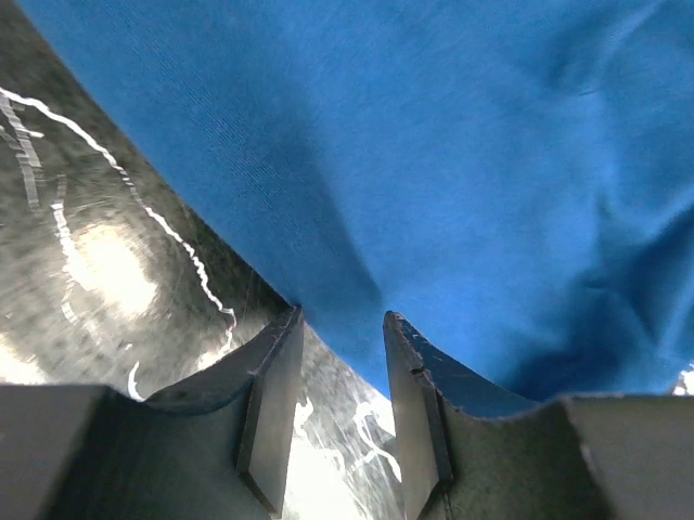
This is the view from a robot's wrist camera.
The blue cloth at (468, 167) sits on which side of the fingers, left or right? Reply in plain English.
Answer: Measured against the claw, the blue cloth at (468, 167) lies right.
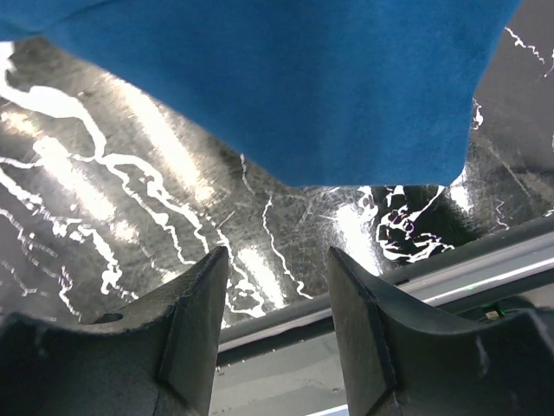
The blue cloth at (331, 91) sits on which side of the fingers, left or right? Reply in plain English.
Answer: Measured against the claw, the blue cloth at (331, 91) lies right.
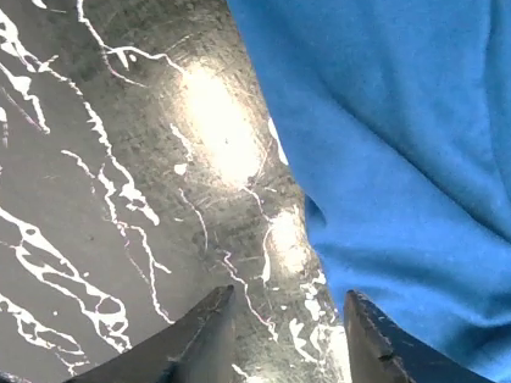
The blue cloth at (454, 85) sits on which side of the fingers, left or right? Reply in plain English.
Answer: Measured against the claw, the blue cloth at (454, 85) lies right.
